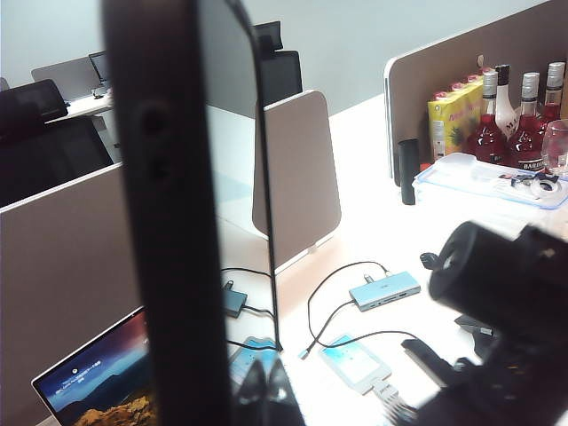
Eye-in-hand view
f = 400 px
- Where along the depth axis is the surface at (403, 201), counting from the camera? Tell me briefly.
- 104.2 cm.
- Where along the depth axis is the surface at (97, 172), counting from the camera? Tell me briefly.
- Looks like 57.6 cm.
- camera to the surface at (412, 197) distance pls
Tell me briefly.
- 101.8 cm, roughly.
